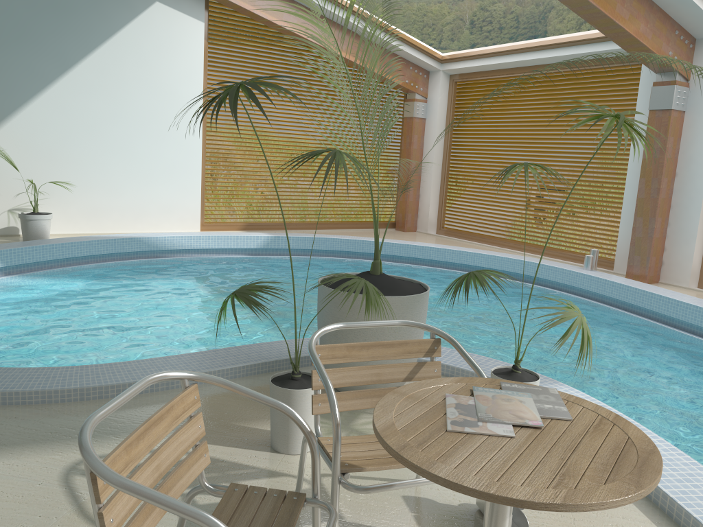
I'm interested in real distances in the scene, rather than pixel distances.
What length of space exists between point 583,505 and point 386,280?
230 centimetres

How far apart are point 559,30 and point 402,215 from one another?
23.7 ft

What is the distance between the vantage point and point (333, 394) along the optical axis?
197 centimetres

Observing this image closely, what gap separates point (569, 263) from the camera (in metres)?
9.11

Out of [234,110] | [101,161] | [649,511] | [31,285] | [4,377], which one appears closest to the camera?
[234,110]

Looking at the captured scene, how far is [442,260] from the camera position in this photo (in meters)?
9.46

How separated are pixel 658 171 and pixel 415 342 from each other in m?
6.50

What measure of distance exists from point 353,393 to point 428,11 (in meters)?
15.7

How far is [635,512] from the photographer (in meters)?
2.51

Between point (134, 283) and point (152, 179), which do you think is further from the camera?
point (152, 179)

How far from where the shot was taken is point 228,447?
2847 mm

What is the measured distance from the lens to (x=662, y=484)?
102 inches

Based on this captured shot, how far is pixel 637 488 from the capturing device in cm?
128

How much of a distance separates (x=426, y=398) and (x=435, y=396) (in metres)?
0.03

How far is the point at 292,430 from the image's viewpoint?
278cm

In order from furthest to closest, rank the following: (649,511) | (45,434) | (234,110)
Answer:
(45,434) > (649,511) > (234,110)

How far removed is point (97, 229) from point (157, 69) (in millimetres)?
2555

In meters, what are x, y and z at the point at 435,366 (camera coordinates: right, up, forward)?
(0.34, -0.41, 2.44)

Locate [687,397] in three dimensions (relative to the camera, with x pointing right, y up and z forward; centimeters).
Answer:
(254, -101, 460)

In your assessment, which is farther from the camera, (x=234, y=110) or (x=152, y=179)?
(x=152, y=179)

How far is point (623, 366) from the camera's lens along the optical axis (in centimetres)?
526

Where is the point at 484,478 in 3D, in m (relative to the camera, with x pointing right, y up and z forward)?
(0.28, -0.45, 1.28)

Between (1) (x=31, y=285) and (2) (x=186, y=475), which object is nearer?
(2) (x=186, y=475)
